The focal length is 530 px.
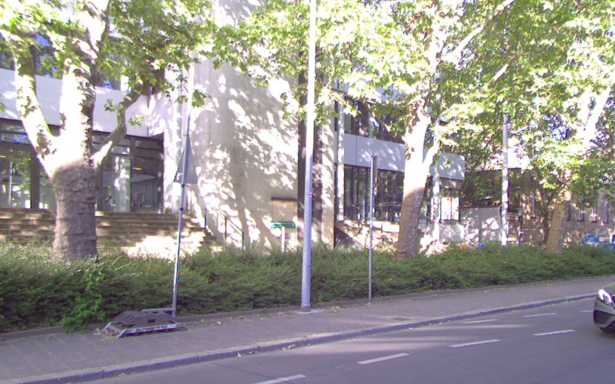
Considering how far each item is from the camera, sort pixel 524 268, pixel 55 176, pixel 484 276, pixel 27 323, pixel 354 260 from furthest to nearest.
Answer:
pixel 524 268
pixel 484 276
pixel 354 260
pixel 55 176
pixel 27 323

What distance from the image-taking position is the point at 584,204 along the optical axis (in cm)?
5065

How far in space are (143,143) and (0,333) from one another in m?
21.2

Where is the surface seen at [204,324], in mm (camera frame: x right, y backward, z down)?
(-1705, -8590, 2119)

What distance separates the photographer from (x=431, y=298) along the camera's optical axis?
1258 centimetres

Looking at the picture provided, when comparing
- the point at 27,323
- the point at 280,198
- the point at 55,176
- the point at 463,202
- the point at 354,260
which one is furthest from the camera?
the point at 463,202

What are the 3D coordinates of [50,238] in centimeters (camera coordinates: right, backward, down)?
(-447, -901, 77)

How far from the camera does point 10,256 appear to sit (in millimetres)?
7444

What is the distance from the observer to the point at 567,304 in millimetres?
12776

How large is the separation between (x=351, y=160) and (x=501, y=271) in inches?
606

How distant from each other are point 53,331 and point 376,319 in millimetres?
5477

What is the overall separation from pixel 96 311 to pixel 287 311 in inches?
144

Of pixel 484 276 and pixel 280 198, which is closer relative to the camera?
pixel 484 276

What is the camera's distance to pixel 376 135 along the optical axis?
3232 cm

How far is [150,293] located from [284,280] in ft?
10.4

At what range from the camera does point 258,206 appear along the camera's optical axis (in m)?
19.9

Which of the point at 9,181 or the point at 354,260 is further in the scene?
the point at 9,181

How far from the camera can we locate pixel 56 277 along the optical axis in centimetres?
758

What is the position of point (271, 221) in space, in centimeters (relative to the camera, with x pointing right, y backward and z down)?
(-139, -2017, 110)

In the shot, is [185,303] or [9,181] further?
[9,181]

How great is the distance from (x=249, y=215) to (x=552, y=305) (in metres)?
10.8

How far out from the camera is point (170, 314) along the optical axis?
872 cm

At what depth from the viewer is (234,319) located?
913 centimetres
